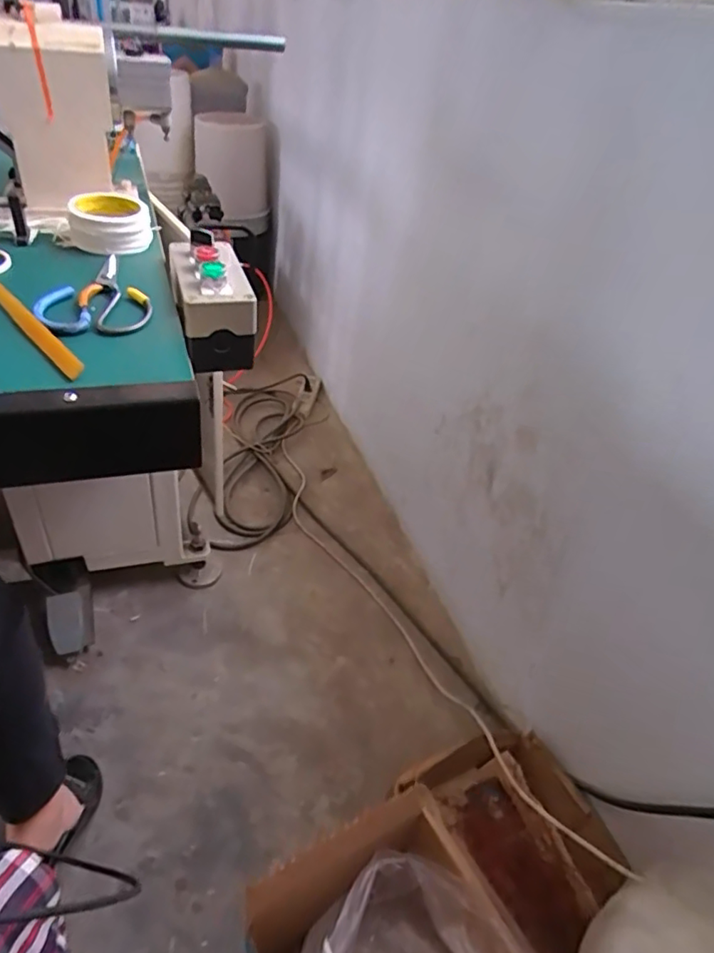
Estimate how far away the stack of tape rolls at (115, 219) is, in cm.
70.5
